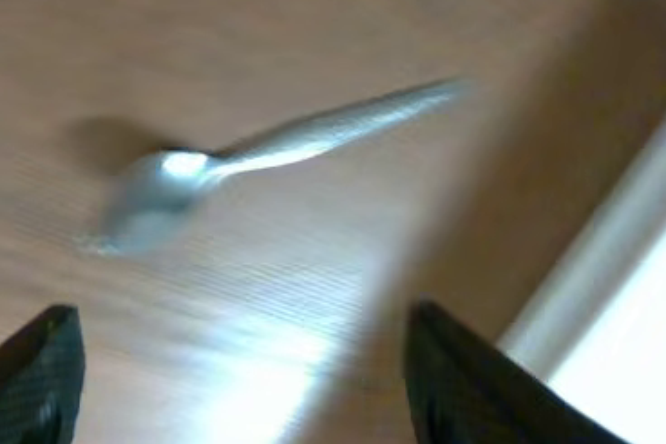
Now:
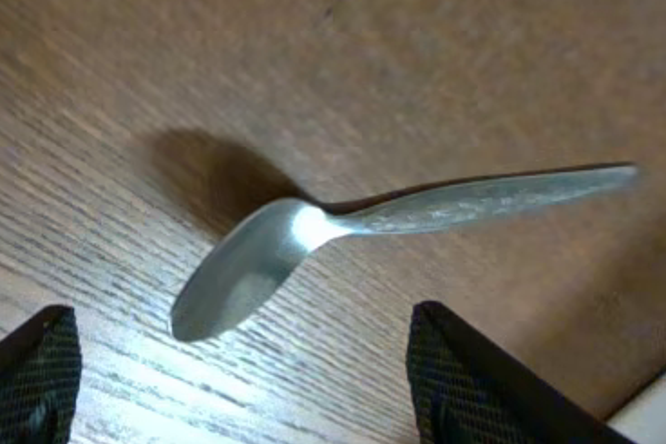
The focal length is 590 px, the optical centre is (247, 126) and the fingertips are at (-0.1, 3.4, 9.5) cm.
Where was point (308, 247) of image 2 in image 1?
[200, 186]
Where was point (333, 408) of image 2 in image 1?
[277, 313]
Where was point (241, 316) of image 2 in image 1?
[157, 237]
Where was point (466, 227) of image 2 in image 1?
[330, 151]
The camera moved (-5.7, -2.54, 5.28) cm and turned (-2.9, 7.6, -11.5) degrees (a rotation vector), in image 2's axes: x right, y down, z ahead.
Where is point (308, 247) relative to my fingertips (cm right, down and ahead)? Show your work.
Match in image 1: (200, 186)
Lens distortion: small
With the camera's turn undone = (200, 186) rotated by (2.9, -7.6, 11.5) degrees = (112, 138)
Parallax in x = 112 - 308 = -196 px
Pixels from centre = 112 - 247 = -135 px
Depth = (focal length * move right - pixels from centre * move ahead) / parallax = (590 * (-5.7) - (-135) * 5.28) / (-196) = (-3363 - (-712.8)) / (-196) = -2650.2 / (-196) = 13.5 cm
Right of the camera = (x - centre x) * depth / focal length = (308 - 247) * 13.5 / 590 = 1.4 cm
Down from the camera = (y - centre y) * depth / focal length = (247 - 126) * 13.5 / 590 = 2.8 cm
Offset = (right, down, depth) - fingertips = (1.4, 2.8, 13.5) - (-0.1, 3.4, 9.5) = (1.5, -0.6, 4.0) cm
If I closed now, would that point be between the fingertips? no
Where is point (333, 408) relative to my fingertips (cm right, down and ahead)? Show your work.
Match in image 1: (277, 313)
Lens distortion: small
With the camera's turn undone = (277, 313) rotated by (2.9, -7.6, 11.5) degrees = (165, 276)
Parallax in x = 165 - 333 = -168 px
Pixels from centre = 165 - 247 = -82 px
Depth = (focal length * move right - pixels from centre * move ahead) / parallax = (590 * (-5.7) - (-82) * 5.28) / (-168) = (-3363 - (-432.96)) / (-168) = -2930.04 / (-168) = 17.4 cm
Right of the camera = (x - centre x) * depth / focal length = (333 - 247) * 17.4 / 590 = 2.5 cm
Down from the camera = (y - centre y) * depth / focal length = (408 - 126) * 17.4 / 590 = 8.3 cm
Offset = (right, down, depth) - fingertips = (2.5, 8.3, 17.4) - (-0.1, 3.4, 9.5) = (2.6, 4.9, 7.9) cm
If I closed now, would that point be between the fingertips? no
